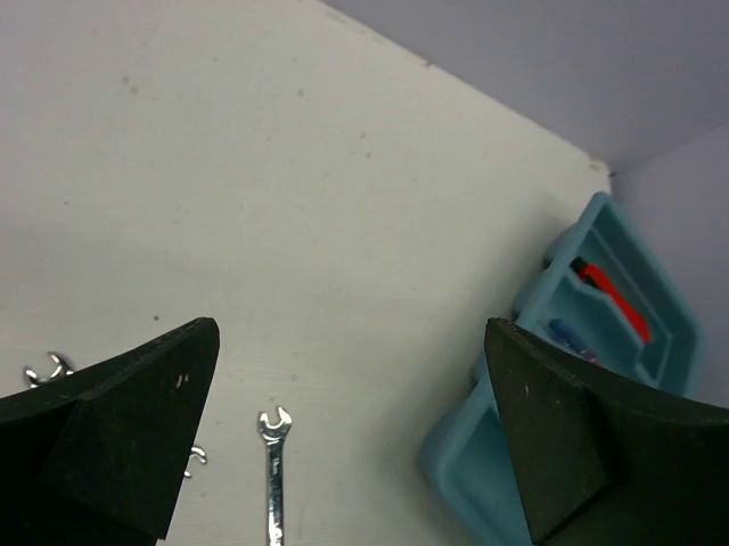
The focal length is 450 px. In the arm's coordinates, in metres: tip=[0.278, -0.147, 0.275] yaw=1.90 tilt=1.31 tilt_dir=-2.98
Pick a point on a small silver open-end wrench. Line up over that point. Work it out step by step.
Small silver open-end wrench: pixel (271, 432)
Spot straight below the gripper: (185, 401)
Gap right in the picture ≈ 0.076 m
Gap up in the picture ≈ -0.023 m
Picture right, in the arm's axes = (cos(yaw), sin(yaw)) = (cos(1.90), sin(1.90)) = (-0.323, 0.946)
Picture up, in the arm's axes = (-sin(yaw), cos(yaw)) = (-0.946, -0.323)
Move = gap right * picture right + gap up * picture up = 0.076 * (-0.323, 0.946) + (-0.023) * (-0.946, -0.323) = (-0.003, 0.079) m
Goal = tip + move = (0.278, -0.147) + (-0.003, 0.079) = (0.275, -0.068) m
Length of the move = sqrt((-0.003)^2 + 0.079^2) = 0.079 m
Lined up before the move (within 0.02 m)? 0.079 >= 0.02, so no
